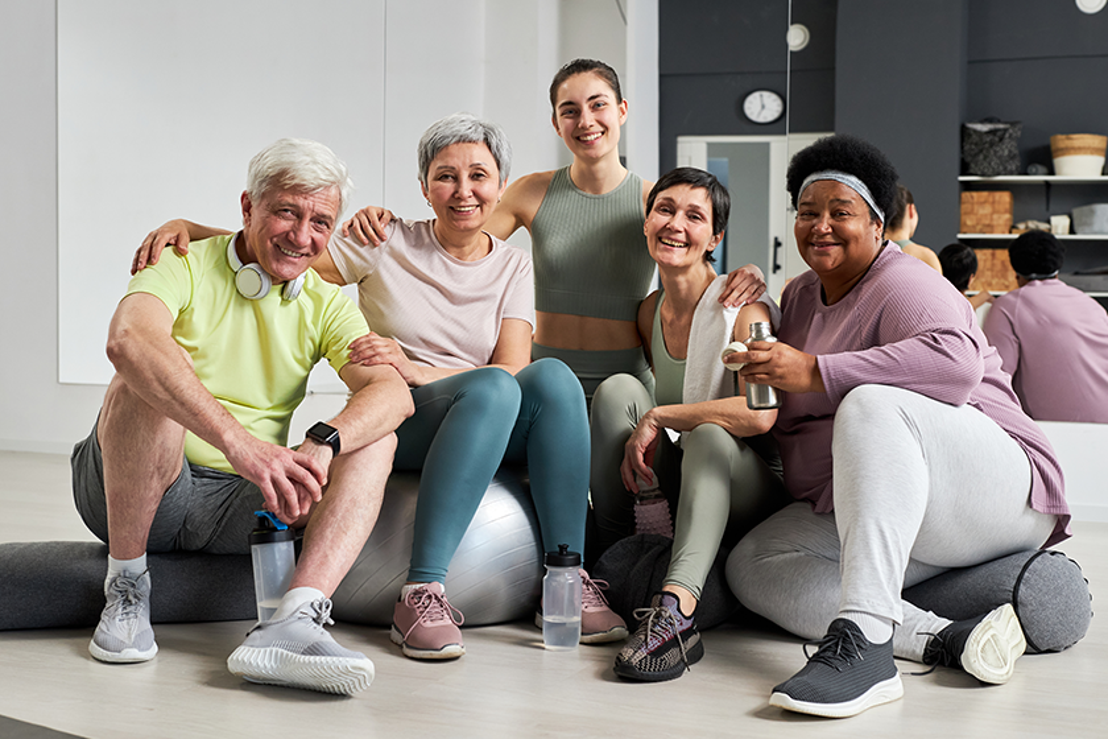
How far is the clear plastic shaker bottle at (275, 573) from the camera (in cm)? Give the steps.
Edges: (266, 510), (269, 619)
True size ≈ 19.0 cm
Size in pixels = √((269 − 266)² + (619 − 510)²) = 109 px
Focal length ≈ 950 px
Depth = focal length × true size ÷ size in pixels = 950 × 19.0 ÷ 109 = 165.6 cm
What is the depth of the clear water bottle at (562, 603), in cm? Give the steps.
Edges: (562, 543), (562, 650)
True size ≈ 20.9 cm
Size in pixels = 650 − 543 = 107 px
Depth = focal length × true size ÷ size in pixels = 950 × 20.9 ÷ 107 = 185.6 cm
